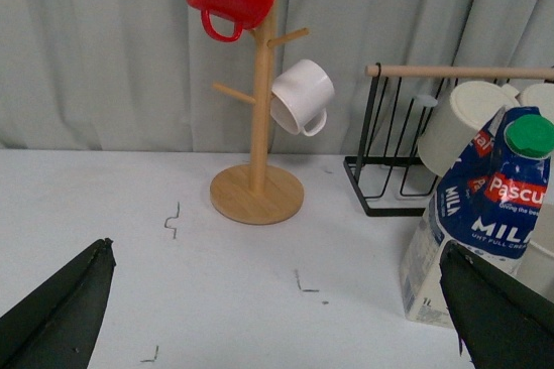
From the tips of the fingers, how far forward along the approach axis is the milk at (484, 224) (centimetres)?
15.1 centimetres forward.
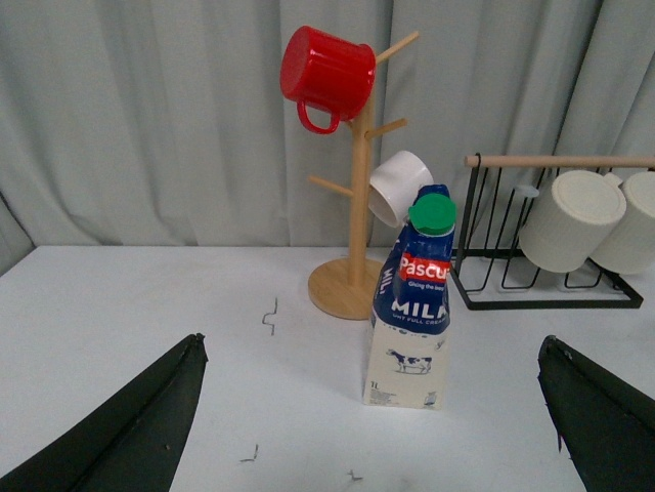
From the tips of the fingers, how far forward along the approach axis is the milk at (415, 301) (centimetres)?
16.4 centimetres forward.
